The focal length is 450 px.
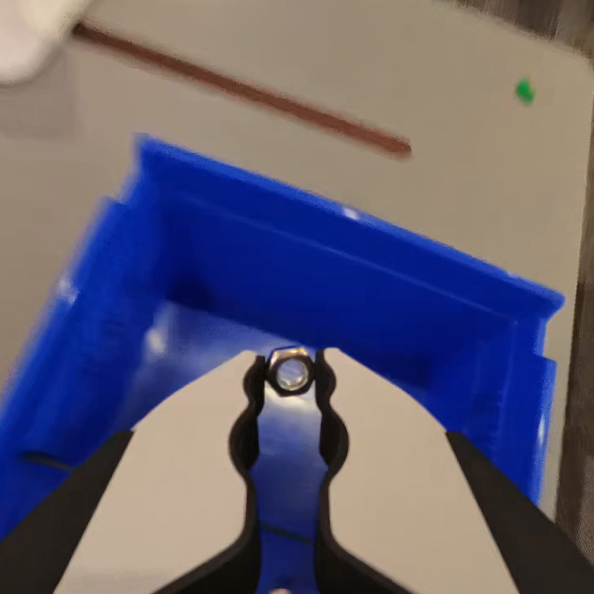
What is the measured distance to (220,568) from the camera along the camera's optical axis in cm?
6.0

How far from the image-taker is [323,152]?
1.209 ft

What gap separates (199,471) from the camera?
0.258 ft

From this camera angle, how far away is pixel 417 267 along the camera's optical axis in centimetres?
23.2

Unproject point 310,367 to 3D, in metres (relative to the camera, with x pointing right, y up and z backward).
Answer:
(0.004, -0.021, -0.126)

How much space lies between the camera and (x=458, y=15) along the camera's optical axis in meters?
0.46

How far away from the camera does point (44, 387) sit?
0.17 meters

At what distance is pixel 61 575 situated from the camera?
58 millimetres

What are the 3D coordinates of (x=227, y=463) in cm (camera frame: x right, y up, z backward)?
(-1.3, -3.2, -8.1)

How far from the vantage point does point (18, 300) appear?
10.82 inches

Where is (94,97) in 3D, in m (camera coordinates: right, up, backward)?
(-0.144, 0.133, -0.349)

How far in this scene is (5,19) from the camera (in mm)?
357
